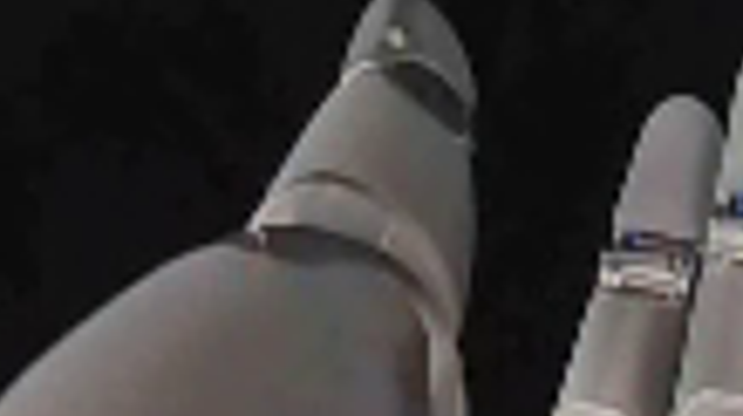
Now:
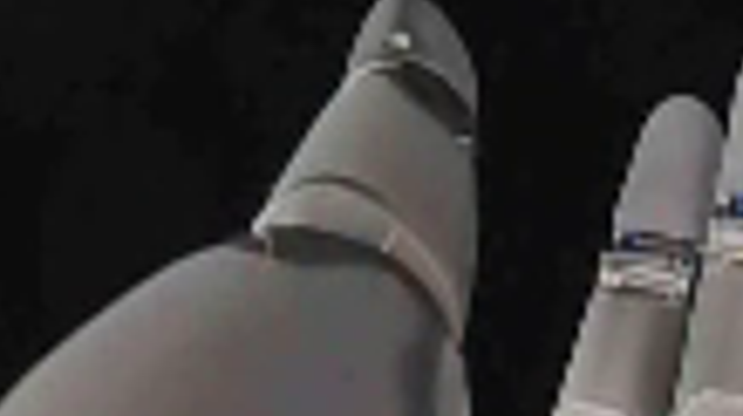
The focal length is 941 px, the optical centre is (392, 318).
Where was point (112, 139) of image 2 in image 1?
[142, 66]
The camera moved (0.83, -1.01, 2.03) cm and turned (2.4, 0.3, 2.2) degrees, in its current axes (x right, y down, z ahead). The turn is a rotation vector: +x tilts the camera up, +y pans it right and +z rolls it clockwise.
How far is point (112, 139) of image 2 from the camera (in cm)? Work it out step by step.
Match in image 1: (142, 66)
Lens distortion: too large to triangulate
Depth by eye ≈ 64.4 cm
